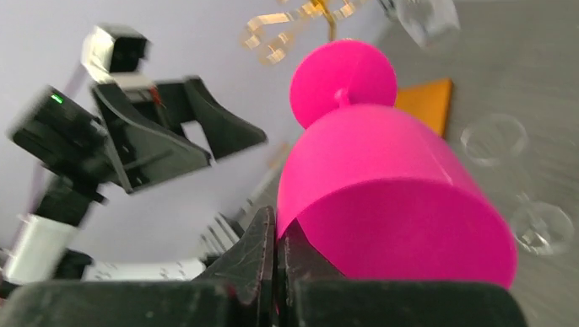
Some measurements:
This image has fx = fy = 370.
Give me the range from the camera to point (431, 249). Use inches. 5.9in.
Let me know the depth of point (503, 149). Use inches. 21.4in.
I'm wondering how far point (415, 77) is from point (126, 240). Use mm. 747mm.
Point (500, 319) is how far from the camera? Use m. 0.032m.
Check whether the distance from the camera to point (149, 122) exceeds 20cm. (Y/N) Y.
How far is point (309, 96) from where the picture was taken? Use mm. 251mm.
